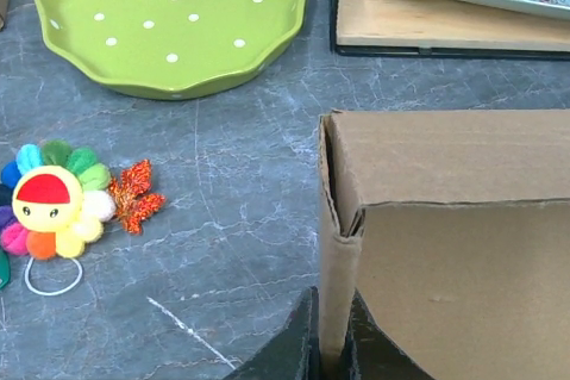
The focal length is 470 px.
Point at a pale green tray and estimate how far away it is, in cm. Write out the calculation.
Position in the image: (171, 26)
Endpoints: (42, 27), (300, 27)
Apparent size = 300 - 42 = 258 px
Physical size ≈ 17.5 cm
Distance from the camera = focal length * physical size / apparent size = 470 * 17.5 / 258 = 31.9 cm
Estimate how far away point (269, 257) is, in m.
0.28
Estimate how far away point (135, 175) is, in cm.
28.1
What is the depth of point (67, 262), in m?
0.27
